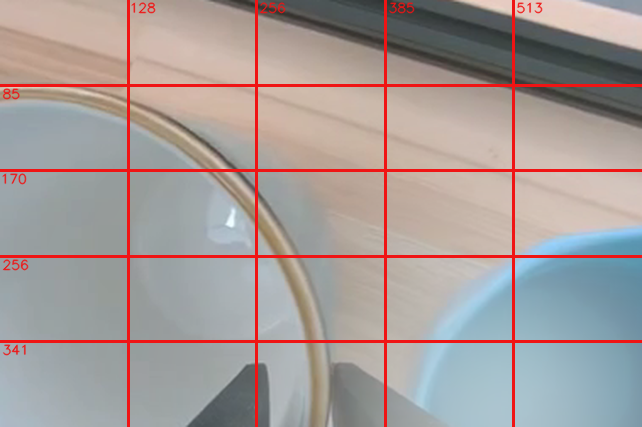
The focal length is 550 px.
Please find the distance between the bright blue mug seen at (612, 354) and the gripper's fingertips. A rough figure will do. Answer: approximately 12 cm
